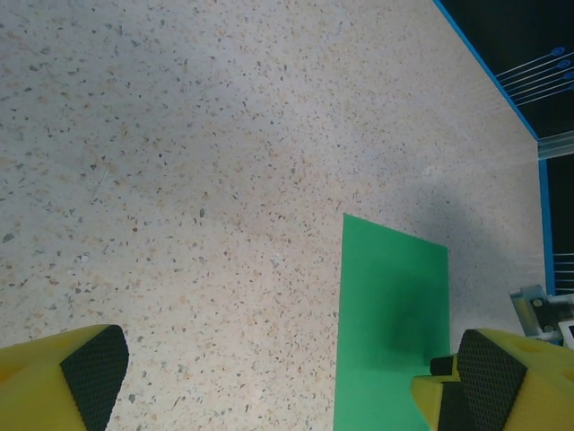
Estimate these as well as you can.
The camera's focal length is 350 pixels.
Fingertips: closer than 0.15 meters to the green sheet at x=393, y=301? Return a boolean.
false

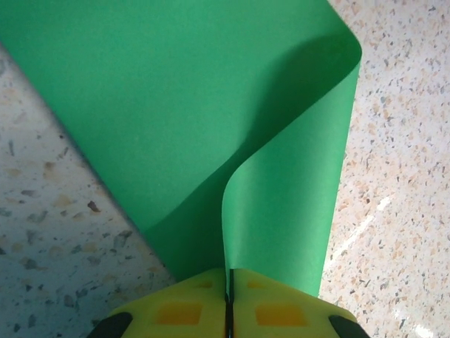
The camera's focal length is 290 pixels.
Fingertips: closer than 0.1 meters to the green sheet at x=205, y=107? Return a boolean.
true

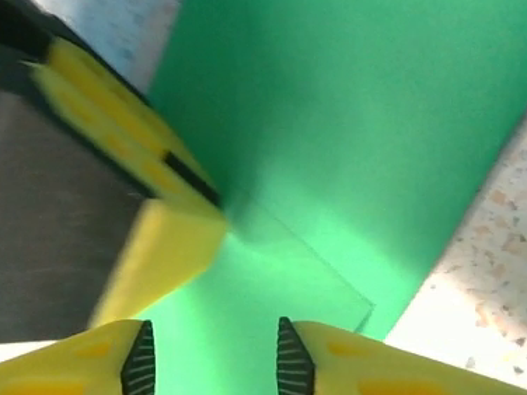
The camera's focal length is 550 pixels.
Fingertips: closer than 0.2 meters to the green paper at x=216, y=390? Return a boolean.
true

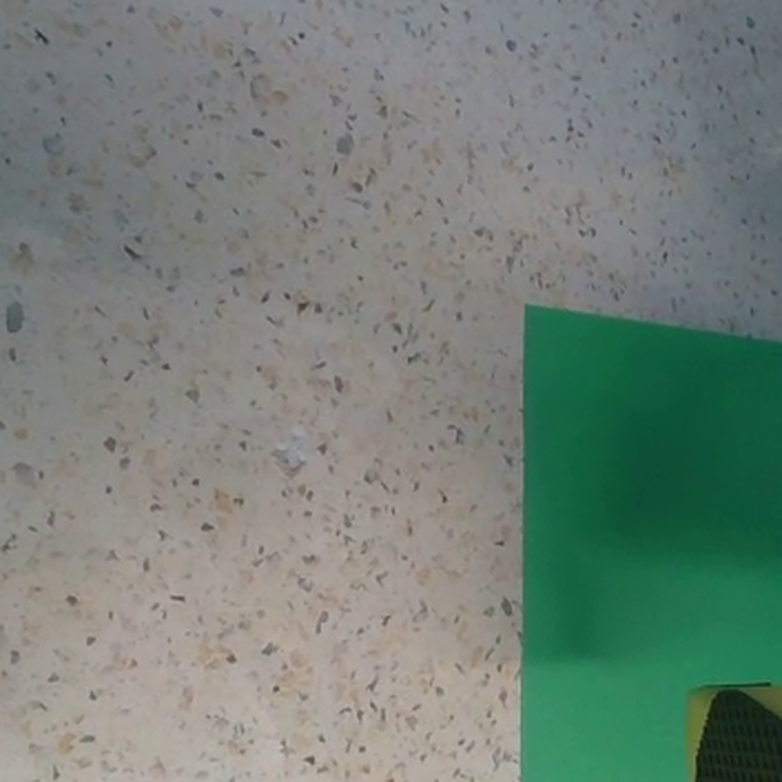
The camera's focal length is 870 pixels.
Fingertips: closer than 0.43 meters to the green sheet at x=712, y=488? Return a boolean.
true

